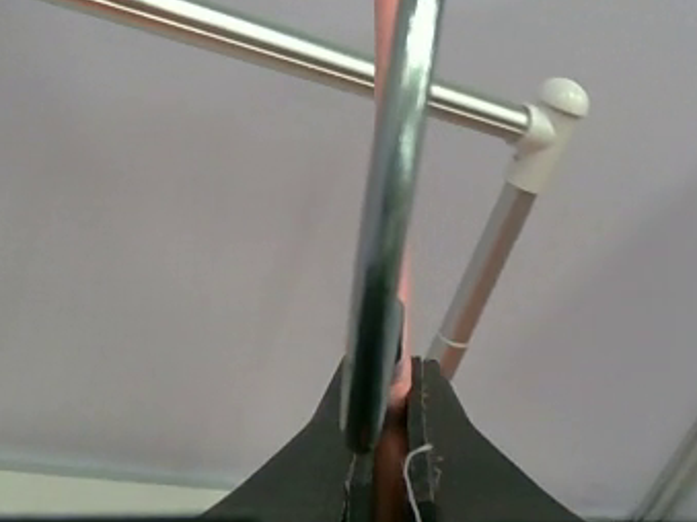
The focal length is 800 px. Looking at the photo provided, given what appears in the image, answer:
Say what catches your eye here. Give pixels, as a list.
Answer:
- hook (404, 89)

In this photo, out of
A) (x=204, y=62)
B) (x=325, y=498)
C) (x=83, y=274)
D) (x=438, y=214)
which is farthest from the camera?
(x=438, y=214)

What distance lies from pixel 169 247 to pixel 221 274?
52mm

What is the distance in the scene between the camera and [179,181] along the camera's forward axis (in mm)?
672

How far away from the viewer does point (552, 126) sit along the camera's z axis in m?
0.43

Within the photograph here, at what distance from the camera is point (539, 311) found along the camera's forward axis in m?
0.84

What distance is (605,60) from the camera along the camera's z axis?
0.71 meters

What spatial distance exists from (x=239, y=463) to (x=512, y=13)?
0.51 meters

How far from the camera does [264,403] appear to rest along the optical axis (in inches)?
31.70

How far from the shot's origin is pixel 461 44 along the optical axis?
26.47 inches

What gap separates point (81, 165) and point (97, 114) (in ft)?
0.15

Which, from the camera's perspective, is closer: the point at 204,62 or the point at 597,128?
the point at 204,62

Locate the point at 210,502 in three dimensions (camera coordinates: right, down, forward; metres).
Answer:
(-0.135, 0.239, 0.799)

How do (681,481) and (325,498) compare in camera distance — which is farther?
(681,481)

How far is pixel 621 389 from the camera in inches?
36.52

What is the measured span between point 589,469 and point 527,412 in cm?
15.3

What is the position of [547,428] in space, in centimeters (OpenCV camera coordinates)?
(23.6, 19.8, 92.7)

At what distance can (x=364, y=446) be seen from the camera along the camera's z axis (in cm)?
10.0
